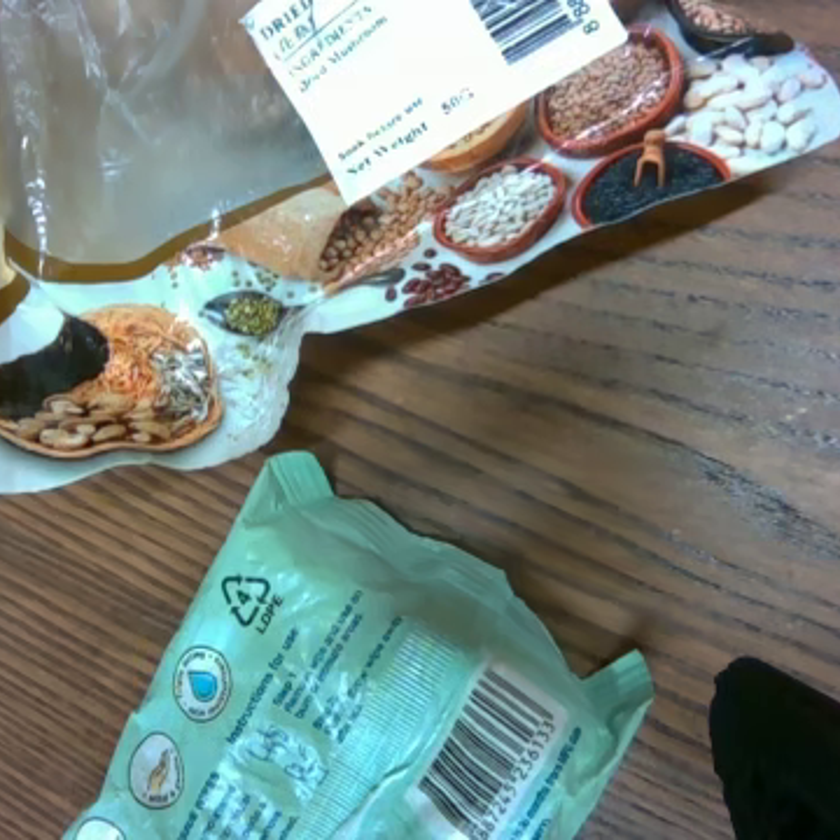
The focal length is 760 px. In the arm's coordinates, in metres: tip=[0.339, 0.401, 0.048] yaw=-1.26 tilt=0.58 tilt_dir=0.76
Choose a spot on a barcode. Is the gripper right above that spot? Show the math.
Barcode: at (488, 757)
Going straight down, the gripper lands at: (403, 642)
Error right in the picture ≈ 0.013 m
Error up in the picture ≈ -0.017 m
Picture right, in the arm's axes = (cos(yaw), sin(yaw)) = (cos(-1.26), sin(-1.26)) = (0.306, -0.952)
Picture up, in the arm's axes = (-sin(yaw), cos(yaw)) = (0.952, 0.306)
Move = error right × picture right + error up × picture up = 0.013 × (0.306, -0.952) + (-0.017) × (0.952, 0.306) = (-0.012, -0.018) m
New position = tip + move = (0.339, 0.401) + (-0.012, -0.018) = (0.327, 0.383) m
Distance to move = √((-0.012)² + (-0.018)²) = 0.022 m
Lined up (within 0.02 m)? 0.022 ≥ 0.02, so no
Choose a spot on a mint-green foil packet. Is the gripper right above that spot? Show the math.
Mint-green foil packet: at (369, 708)
Going straight down, the gripper lands at: (403, 642)
Error right in the picture ≈ -0.006 m
Error up in the picture ≈ -0.011 m
Picture right, in the arm's axes = (cos(yaw), sin(yaw)) = (cos(-1.26), sin(-1.26)) = (0.306, -0.952)
Picture up, in the arm's axes = (-sin(yaw), cos(yaw)) = (0.952, 0.306)
Move = error right × picture right + error up × picture up = -0.006 × (0.306, -0.952) + (-0.011) × (0.952, 0.306) = (-0.012, 0.002) m
New position = tip + move = (0.339, 0.401) + (-0.012, 0.002) = (0.327, 0.403) m
Distance to move = √((-0.012)² + 0.002²) = 0.012 m
Lined up (within 0.02 m)? 0.012 < 0.02, so yes
